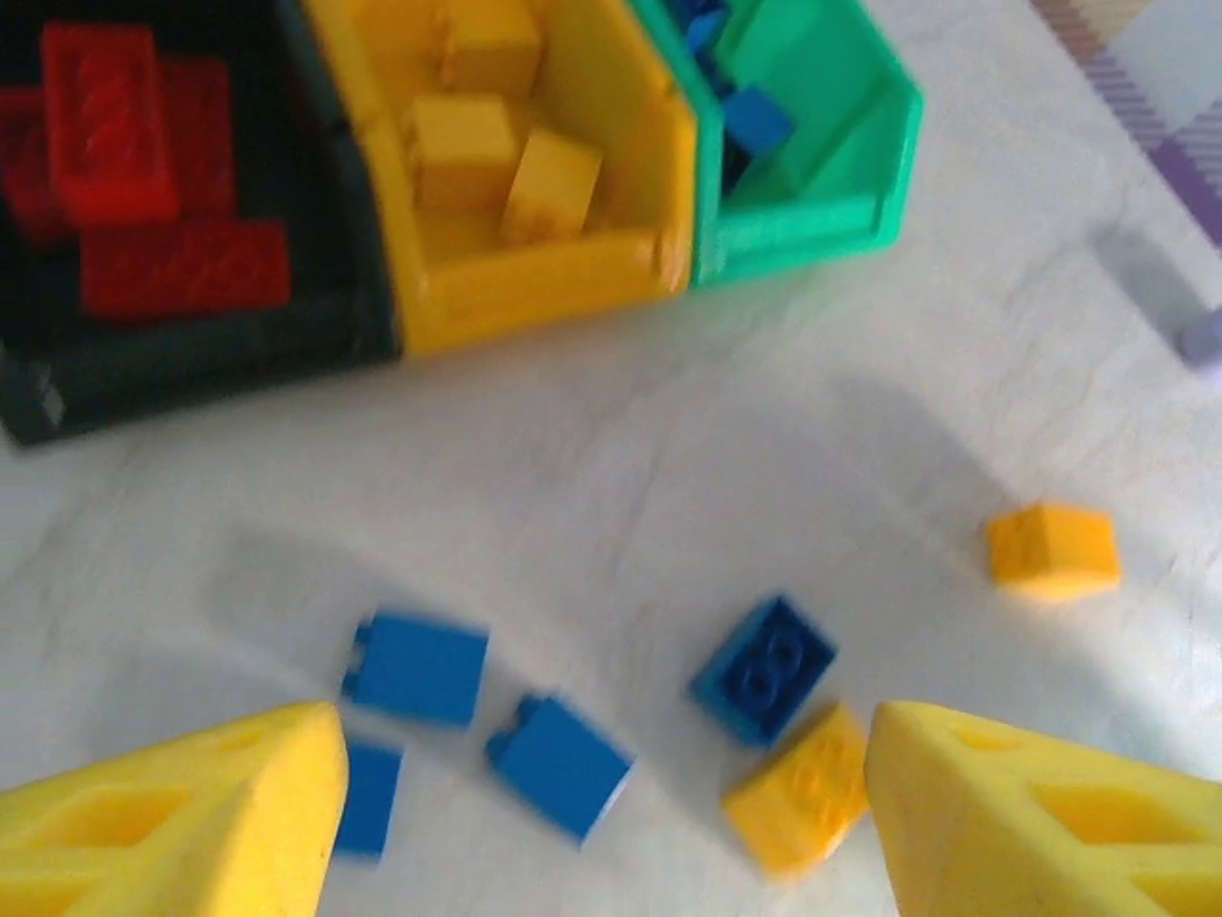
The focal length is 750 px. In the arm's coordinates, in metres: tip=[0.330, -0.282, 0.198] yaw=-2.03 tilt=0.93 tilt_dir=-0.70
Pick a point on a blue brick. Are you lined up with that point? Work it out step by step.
Blue brick: pixel (757, 679)
Where the gripper would land if lowered straight down: (442, 785)
Gap right in the picture ≈ 0.107 m
Gap up in the picture ≈ 0.035 m
Picture right, in the arm's axes = (cos(yaw), sin(yaw)) = (cos(-2.03), sin(-2.03)) = (-0.443, -0.896)
Picture up, in the arm's axes = (-sin(yaw), cos(yaw)) = (0.896, -0.443)
Move = gap right × picture right + gap up × picture up = 0.107 × (-0.443, -0.896) + 0.035 × (0.896, -0.443) = (-0.016, -0.111) m
Target = tip + move = (0.330, -0.282) + (-0.016, -0.111) = (0.314, -0.393) m
Distance to move = √((-0.016)² + (-0.111)²) = 0.112 m
Lined up (within 0.02 m)? 0.112 ≥ 0.02, so no
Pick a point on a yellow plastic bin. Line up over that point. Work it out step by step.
Yellow plastic bin: pixel (468, 287)
Where the gripper would land if lowered straight down: (442, 785)
Gap right in the picture ≈ -0.009 m, after correcting for the viewing angle (in raw pixels, the point is right of the landing spot)
Gap up in the picture ≈ 0.161 m
Picture right, in the arm's axes = (cos(yaw), sin(yaw)) = (cos(-2.03), sin(-2.03)) = (-0.443, -0.896)
Picture up, in the arm's axes = (-sin(yaw), cos(yaw)) = (0.896, -0.443)
Move = gap right × picture right + gap up × picture up = -0.009 × (-0.443, -0.896) + 0.161 × (0.896, -0.443) = (0.148, -0.063) m
Target = tip + move = (0.330, -0.282) + (0.148, -0.063) = (0.478, -0.345) m
Distance to move = √(0.148² + (-0.063)²) = 0.161 m
Lined up before moving (within 0.02 m)? 0.161 ≥ 0.02, so no
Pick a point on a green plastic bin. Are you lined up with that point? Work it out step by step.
Green plastic bin: pixel (829, 199)
Where the gripper would land if lowered straight down: (442, 785)
Gap right in the picture ≈ 0.146 m
Gap up in the picture ≈ 0.238 m
Picture right, in the arm's axes = (cos(yaw), sin(yaw)) = (cos(-2.03), sin(-2.03)) = (-0.443, -0.896)
Picture up, in the arm's axes = (-sin(yaw), cos(yaw)) = (0.896, -0.443)
Move = gap right × picture right + gap up × picture up = 0.146 × (-0.443, -0.896) + 0.238 × (0.896, -0.443) = (0.149, -0.236) m
Target = tip + move = (0.330, -0.282) + (0.149, -0.236) = (0.479, -0.518) m
Distance to move = √(0.149² + (-0.236)²) = 0.279 m
Lined up (within 0.02 m)? 0.279 ≥ 0.02, so no
